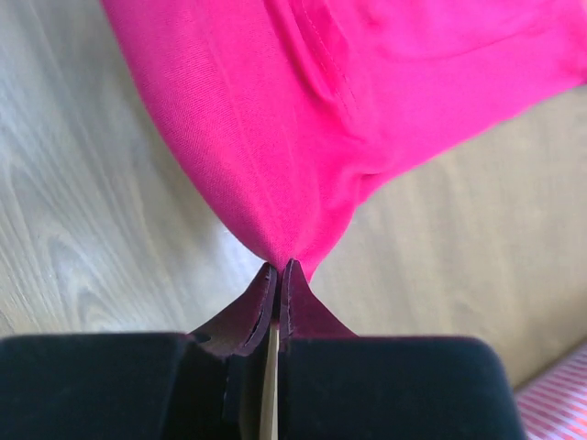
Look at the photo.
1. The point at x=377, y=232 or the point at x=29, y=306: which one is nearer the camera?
the point at x=29, y=306
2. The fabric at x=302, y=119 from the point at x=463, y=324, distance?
approximately 0.243 m
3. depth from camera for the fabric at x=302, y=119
approximately 0.237 m
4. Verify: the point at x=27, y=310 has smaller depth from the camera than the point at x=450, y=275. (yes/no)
yes
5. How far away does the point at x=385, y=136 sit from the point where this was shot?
approximately 0.269 m
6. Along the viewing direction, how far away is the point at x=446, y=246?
approximately 0.314 m
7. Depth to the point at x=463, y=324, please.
approximately 0.335 m
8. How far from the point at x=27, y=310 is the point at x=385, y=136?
approximately 0.264 m
